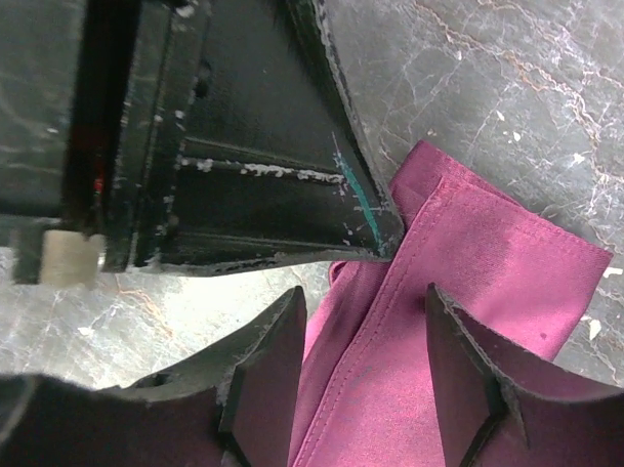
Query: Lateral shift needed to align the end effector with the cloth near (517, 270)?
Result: 58 mm right
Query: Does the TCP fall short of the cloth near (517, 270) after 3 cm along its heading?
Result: no
